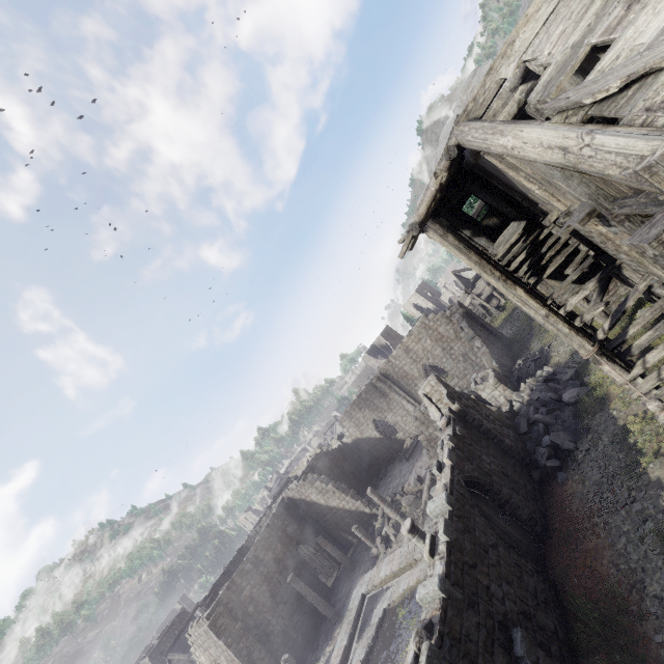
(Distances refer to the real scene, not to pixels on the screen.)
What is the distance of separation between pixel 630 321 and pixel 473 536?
12525 mm

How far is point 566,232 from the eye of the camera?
6301 mm

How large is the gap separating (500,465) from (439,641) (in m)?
7.74

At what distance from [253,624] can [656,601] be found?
22.6m

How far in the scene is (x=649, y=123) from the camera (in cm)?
358

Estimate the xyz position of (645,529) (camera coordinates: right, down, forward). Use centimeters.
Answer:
(805, 507, 852)

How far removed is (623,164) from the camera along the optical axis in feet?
11.9

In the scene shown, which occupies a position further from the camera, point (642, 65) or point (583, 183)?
point (583, 183)

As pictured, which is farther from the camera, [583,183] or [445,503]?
[445,503]

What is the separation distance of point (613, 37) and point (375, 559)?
26.1 m

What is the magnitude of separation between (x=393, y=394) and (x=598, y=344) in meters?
24.8

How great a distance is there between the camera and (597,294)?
13461mm

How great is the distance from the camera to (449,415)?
13.8 meters

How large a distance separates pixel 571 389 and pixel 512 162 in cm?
1180

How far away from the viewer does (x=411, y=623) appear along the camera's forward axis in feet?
50.2

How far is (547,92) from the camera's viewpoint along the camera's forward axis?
5422 mm

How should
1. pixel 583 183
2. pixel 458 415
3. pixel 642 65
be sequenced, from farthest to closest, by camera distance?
pixel 458 415 → pixel 583 183 → pixel 642 65

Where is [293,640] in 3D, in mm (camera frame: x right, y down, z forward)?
(-2552, 20250, 21781)

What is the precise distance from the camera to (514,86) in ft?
34.3

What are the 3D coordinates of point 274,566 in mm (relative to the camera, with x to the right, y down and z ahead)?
(-4252, 17352, 24516)

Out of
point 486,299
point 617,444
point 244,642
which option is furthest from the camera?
point 486,299

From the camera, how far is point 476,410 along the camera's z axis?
14.7 m

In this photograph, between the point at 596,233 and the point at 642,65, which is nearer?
the point at 642,65
